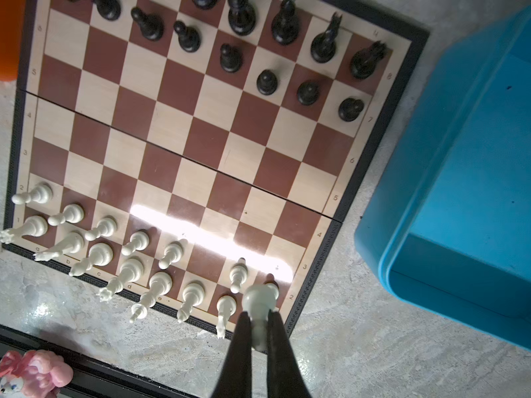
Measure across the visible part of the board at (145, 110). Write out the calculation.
True size: about 28.4 cm
Edge pixels: (20, 60), (354, 195)
Size in pixels = sqrt((354 - 20)^2 + (195 - 60)^2) = 360 px
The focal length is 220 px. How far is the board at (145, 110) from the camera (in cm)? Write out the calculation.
Depth = focal length * true size / size in pixels = 220 * 28.4 / 360 = 17.4 cm
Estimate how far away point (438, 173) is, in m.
0.14
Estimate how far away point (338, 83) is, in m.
0.17
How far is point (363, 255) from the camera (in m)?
0.18
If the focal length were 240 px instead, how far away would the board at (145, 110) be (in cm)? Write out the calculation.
Depth = focal length * true size / size in pixels = 240 * 28.4 / 360 = 18.9 cm
